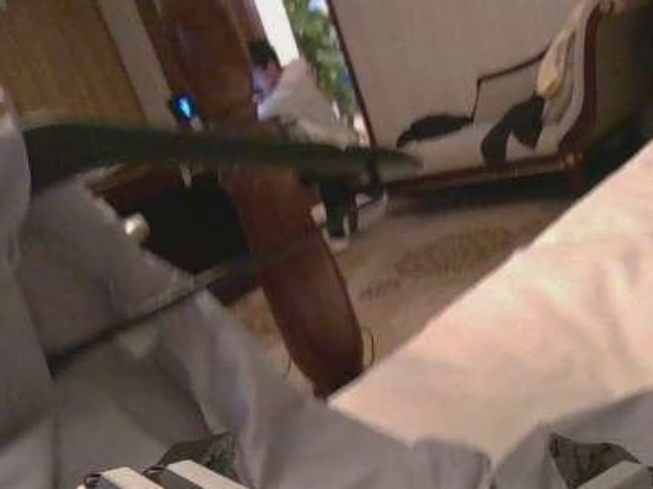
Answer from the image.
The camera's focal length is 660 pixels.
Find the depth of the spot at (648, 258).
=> ~23.8 inches
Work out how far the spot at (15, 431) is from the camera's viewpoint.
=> ~13.8 inches
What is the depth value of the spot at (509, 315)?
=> ~23.7 inches
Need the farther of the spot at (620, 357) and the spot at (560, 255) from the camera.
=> the spot at (560, 255)
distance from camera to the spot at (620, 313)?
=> ~21.3 inches
